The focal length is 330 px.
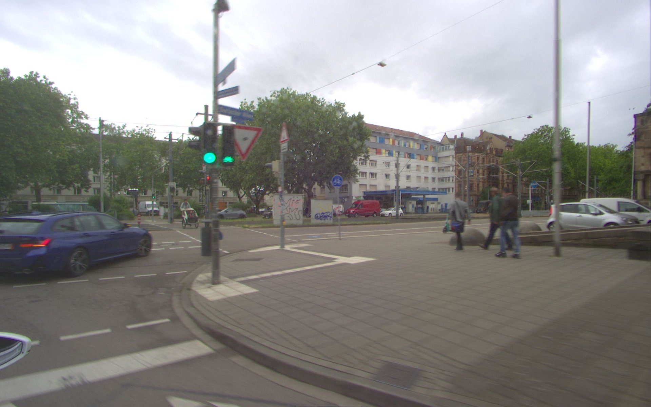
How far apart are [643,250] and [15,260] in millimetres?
13196

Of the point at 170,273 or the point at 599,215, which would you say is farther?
the point at 599,215

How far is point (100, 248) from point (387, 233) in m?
14.8

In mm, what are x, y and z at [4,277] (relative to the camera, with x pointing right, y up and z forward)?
(-7099, -1444, 7366)

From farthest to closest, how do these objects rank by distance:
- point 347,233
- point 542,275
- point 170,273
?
point 347,233, point 170,273, point 542,275

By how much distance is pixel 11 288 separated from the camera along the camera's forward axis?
6.48m

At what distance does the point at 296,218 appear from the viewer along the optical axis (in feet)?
76.8

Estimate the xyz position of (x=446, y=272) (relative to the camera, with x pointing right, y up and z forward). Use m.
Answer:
(2.56, -1.27, 7.08)

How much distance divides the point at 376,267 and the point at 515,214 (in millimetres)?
3730

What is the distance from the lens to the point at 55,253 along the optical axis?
7079 millimetres

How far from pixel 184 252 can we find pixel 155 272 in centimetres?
334

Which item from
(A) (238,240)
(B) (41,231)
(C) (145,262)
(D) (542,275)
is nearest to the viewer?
(D) (542,275)

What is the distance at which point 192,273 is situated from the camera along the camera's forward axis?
8315 millimetres

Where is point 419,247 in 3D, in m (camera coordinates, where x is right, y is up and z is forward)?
(3.33, -1.27, 11.78)

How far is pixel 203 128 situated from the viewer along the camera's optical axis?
6.64m

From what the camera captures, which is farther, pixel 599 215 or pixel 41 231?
pixel 599 215

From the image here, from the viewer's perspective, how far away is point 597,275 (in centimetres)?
626

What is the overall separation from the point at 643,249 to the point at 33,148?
52.0 metres

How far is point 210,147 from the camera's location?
21.6 ft

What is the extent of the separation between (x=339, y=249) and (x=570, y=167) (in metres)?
87.5

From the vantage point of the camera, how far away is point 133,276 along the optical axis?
25.4 ft

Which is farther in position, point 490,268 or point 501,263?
point 501,263

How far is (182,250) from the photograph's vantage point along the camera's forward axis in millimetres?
12020
